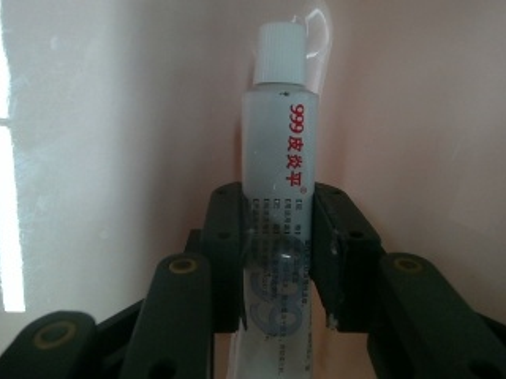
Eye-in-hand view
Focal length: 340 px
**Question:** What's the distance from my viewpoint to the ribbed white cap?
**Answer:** Close to 10 cm.

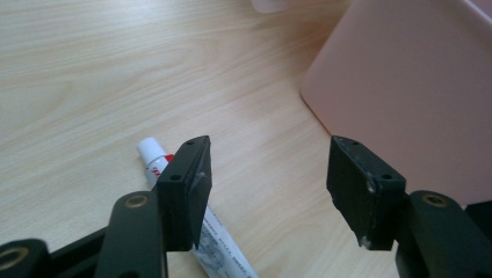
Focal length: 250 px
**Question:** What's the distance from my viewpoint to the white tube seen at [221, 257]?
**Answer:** Close to 14 cm.

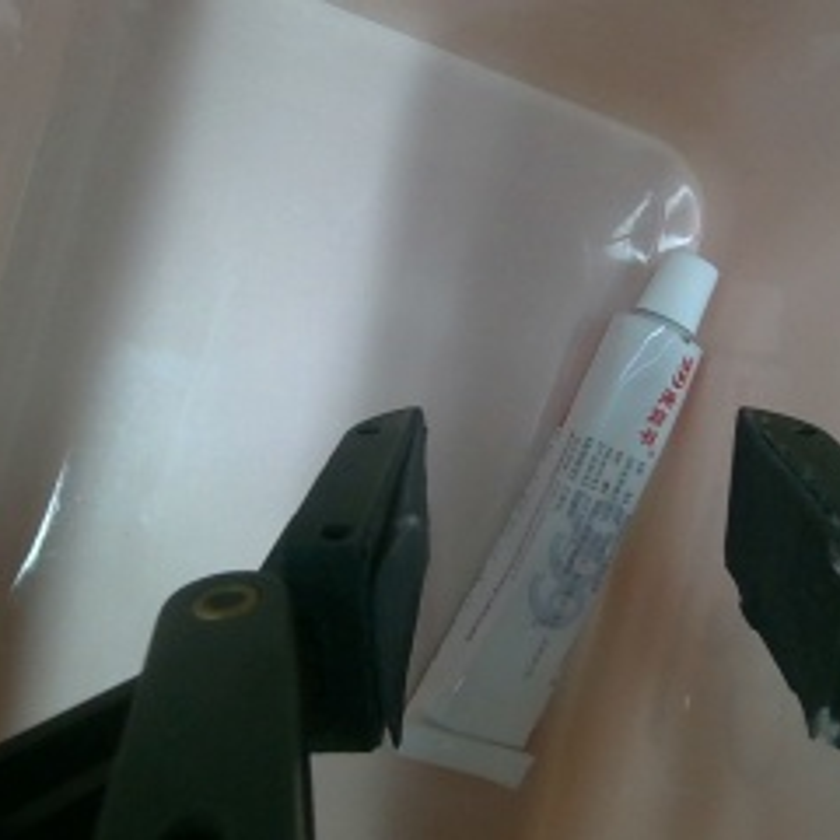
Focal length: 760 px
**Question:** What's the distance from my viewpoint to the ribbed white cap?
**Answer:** Close to 18 cm.

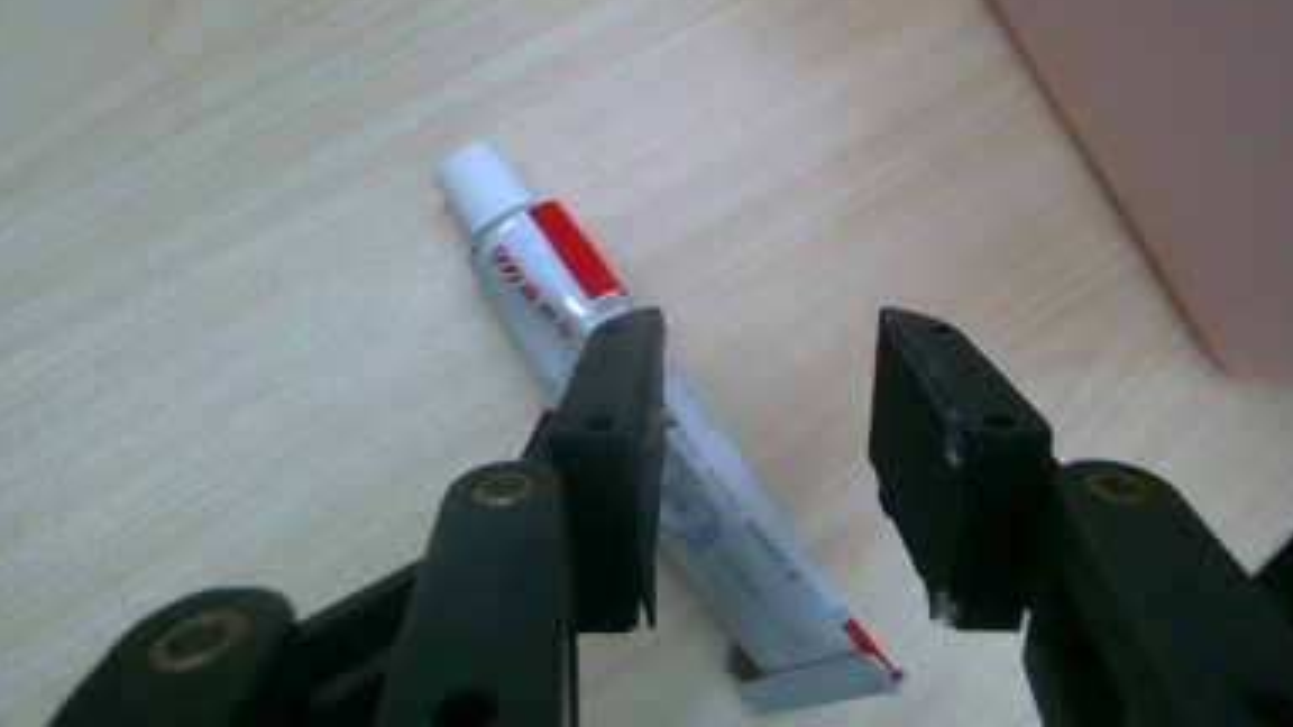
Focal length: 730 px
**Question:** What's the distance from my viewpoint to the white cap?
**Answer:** Close to 14 cm.

